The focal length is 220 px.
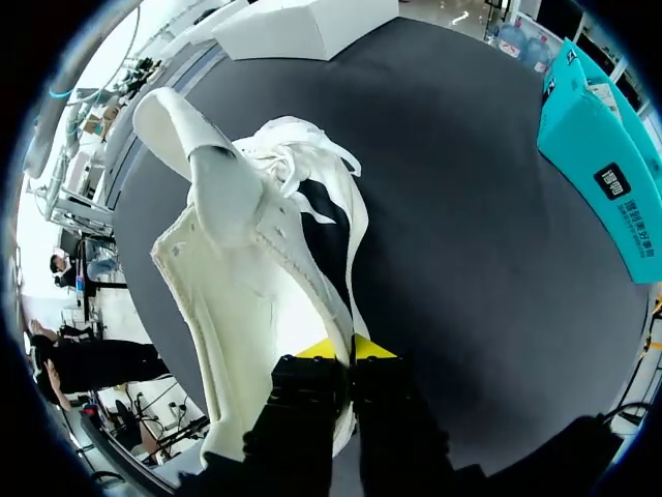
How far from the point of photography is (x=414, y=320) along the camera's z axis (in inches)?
8.48

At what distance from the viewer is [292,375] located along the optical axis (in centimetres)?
7.7

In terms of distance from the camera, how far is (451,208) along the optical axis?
221 mm

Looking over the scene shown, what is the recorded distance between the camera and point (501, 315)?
0.639 ft

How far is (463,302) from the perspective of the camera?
0.679 ft

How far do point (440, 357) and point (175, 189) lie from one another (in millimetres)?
530

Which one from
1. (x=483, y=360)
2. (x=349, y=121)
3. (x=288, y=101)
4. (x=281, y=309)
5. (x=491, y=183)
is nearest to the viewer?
(x=281, y=309)

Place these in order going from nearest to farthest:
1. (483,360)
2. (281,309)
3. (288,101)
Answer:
(281,309) < (483,360) < (288,101)

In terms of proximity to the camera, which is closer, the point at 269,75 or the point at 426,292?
the point at 426,292

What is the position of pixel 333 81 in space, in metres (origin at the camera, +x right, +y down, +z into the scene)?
(-0.021, -0.291, 0.279)

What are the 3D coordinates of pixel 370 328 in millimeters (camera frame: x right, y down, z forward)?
(26, 79, 223)

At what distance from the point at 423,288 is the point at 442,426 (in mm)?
185

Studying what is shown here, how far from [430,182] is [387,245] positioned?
92mm

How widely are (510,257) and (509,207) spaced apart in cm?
6.1

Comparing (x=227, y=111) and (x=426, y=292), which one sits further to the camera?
(x=227, y=111)

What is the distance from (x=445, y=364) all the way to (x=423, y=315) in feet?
0.217

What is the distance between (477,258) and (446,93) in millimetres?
251

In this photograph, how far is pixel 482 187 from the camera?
21.5 cm

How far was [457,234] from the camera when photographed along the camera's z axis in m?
0.217

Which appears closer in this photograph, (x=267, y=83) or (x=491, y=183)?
(x=491, y=183)

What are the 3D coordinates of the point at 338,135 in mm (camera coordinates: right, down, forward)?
(-10, -161, 261)

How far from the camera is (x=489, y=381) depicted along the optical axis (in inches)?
7.31

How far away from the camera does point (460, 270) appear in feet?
0.695
